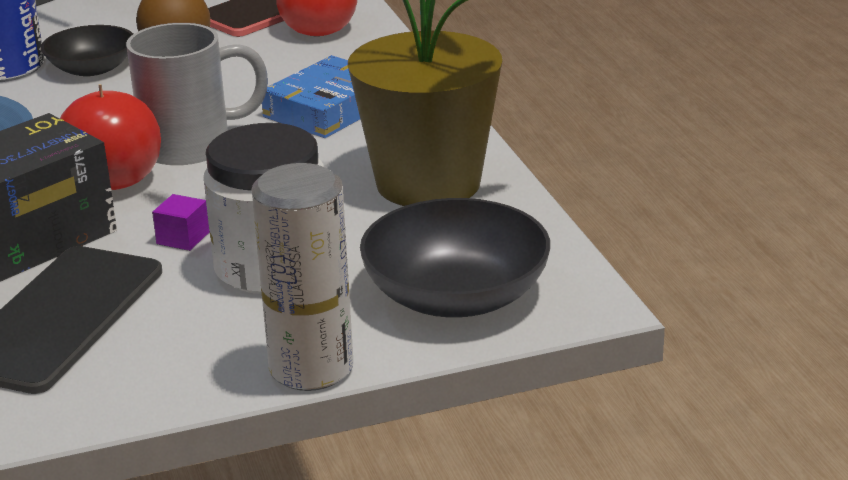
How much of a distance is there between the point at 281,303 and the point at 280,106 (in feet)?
1.261

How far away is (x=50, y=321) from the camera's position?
3.252 feet

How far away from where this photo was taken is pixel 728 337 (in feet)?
7.281

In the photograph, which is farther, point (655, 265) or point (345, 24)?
point (655, 265)

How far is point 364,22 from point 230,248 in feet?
1.609

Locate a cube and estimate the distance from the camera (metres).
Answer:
(181,222), 1.070 metres

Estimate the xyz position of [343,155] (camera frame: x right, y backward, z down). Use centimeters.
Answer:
(-6.4, -120.5, -6.7)

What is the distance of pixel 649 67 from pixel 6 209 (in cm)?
218.8

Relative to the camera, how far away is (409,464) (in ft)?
6.511

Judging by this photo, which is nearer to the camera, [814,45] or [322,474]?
[322,474]

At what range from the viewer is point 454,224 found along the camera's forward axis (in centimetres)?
106.0

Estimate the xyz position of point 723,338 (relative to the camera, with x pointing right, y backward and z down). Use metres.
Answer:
(0.438, -2.217, 0.144)

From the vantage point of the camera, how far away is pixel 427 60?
3.626ft

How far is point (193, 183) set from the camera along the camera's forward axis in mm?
1171

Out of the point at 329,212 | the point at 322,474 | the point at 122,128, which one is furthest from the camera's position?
the point at 322,474

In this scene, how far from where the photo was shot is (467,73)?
1086 mm

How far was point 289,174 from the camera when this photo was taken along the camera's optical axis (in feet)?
2.918

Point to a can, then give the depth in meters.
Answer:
(304,275), 0.884 meters

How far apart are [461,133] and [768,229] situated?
1.499m
